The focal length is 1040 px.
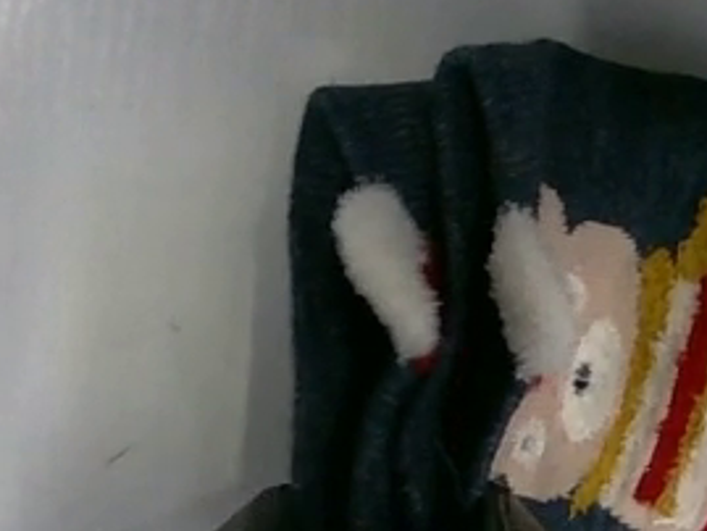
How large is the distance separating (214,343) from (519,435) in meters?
0.04

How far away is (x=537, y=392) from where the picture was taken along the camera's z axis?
0.14 m

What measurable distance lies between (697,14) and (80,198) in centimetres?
9.5

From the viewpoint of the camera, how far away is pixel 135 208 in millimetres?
143

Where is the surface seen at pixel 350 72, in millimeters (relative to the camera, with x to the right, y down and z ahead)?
(0, -26, 147)

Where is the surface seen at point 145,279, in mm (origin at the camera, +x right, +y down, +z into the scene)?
(-28, 2, 145)

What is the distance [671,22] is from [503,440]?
0.224 feet

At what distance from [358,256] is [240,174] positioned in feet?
0.07

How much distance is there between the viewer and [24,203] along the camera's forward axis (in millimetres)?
140

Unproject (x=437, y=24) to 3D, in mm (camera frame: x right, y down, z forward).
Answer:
(12, -33, 149)

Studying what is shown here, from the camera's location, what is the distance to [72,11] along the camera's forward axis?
5.45 inches

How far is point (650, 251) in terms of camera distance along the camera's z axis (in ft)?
0.50

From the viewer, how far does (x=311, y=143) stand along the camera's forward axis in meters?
0.14

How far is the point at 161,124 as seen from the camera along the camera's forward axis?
143 mm

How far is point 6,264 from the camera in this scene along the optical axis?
14.0 centimetres

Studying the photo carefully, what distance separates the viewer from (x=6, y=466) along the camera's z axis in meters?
0.14

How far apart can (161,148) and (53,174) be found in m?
0.01
